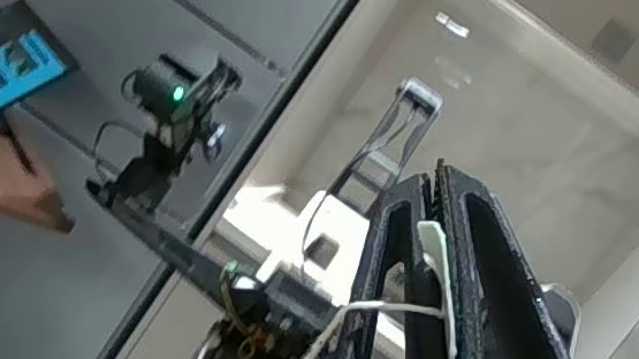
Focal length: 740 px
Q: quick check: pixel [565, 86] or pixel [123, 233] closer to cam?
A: pixel [123, 233]
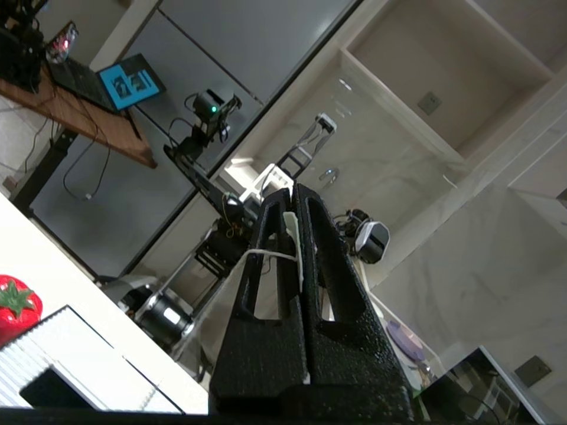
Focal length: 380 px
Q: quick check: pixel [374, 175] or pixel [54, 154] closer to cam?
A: pixel [54, 154]
